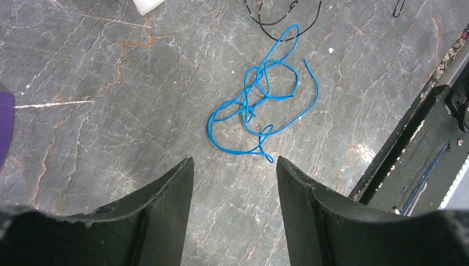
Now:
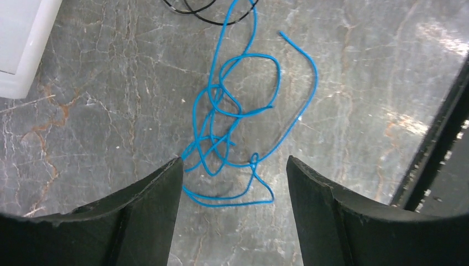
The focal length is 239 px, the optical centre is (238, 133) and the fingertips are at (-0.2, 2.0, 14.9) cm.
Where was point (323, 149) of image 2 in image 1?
[308, 146]
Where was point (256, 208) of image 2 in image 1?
[252, 173]
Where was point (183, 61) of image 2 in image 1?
[243, 48]
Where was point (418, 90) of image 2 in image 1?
[371, 132]
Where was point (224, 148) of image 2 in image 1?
[247, 115]
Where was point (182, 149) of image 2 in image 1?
[218, 104]
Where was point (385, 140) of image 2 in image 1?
[346, 157]
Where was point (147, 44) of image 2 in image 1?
[226, 27]
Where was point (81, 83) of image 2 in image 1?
[172, 29]
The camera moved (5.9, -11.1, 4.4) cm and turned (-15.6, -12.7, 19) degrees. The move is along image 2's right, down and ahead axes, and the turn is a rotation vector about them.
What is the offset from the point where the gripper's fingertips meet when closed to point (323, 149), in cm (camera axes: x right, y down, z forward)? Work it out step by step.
Same point in image 1: (308, 146)
Lens distortion: small
Without the rotation = (308, 146) rotated by (15.6, 12.7, -19) degrees = (363, 42)
Shift in y = 42 - 149 = -107 px
Pixels from centre = 42 - 133 = -91 px
Depth = (focal length * move down - pixels from centre * move ahead) / shift = (239 * (-11.1) - (-91) * 4.4) / (-107) = (-2652.9 - (-400.4)) / (-107) = -2252.5 / (-107) = 21.1 cm
Right of the camera = (x - centre x) * depth / focal length = (323 - 238) * 21.1 / 239 = 7.5 cm
Down from the camera = (y - centre y) * depth / focal length = (149 - 133) * 21.1 / 239 = 1.4 cm
Offset = (right, down, depth) - fingertips = (7.5, 1.4, 21.1) - (-0.2, 2.0, 14.9) = (7.7, -0.6, 6.2) cm
Between the fingers? no
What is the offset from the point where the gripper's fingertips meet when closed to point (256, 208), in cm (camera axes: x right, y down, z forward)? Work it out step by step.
Same point in image 1: (252, 173)
Lens distortion: small
Without the rotation = (252, 173) rotated by (15.6, 12.7, -19) degrees = (308, 93)
Shift in y = 93 - 208 = -115 px
Pixels from centre = 93 - 133 = -40 px
Depth = (focal length * move down - pixels from centre * move ahead) / shift = (239 * (-11.1) - (-40) * 4.4) / (-115) = (-2652.9 - (-176)) / (-115) = -2476.9 / (-115) = 21.5 cm
Right of the camera = (x - centre x) * depth / focal length = (256 - 238) * 21.5 / 239 = 1.6 cm
Down from the camera = (y - centre y) * depth / focal length = (208 - 133) * 21.5 / 239 = 6.7 cm
Offset = (right, down, depth) - fingertips = (1.6, 6.7, 21.5) - (-0.2, 2.0, 14.9) = (1.8, 4.7, 6.6) cm
Between the fingers? no
